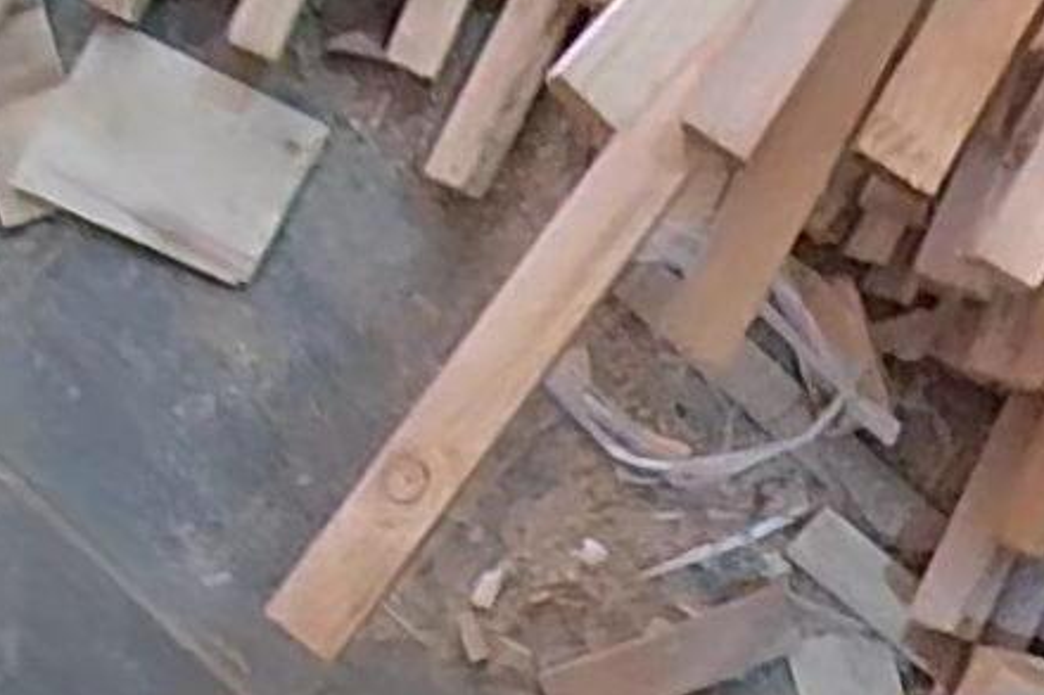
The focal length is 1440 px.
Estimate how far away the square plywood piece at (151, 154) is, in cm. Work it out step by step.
Edges: (20, 103), (280, 229)
Real size: about 17.5 cm
Apparent size = sqrt((280 - 20)^2 + (229 - 103)^2) = 289 px
Distance from the camera = focal length * real size / apparent size = 1440 * 17.5 / 289 = 87.2 cm
